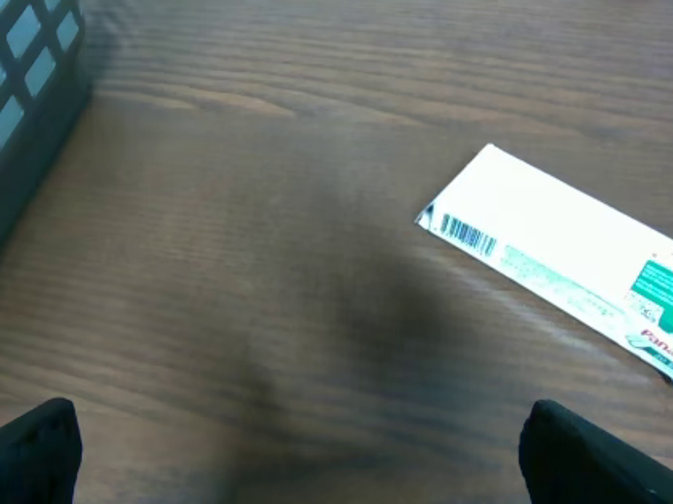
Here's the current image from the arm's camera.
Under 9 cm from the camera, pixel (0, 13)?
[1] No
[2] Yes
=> 1
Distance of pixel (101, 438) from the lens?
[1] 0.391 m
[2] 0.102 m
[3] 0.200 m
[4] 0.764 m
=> 3
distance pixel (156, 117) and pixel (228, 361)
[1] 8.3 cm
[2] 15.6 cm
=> 2
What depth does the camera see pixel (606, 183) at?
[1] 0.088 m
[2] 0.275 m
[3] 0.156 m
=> 2
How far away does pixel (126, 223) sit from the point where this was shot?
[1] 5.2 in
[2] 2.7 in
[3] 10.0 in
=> 3
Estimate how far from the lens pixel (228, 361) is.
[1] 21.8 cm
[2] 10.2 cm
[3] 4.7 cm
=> 1
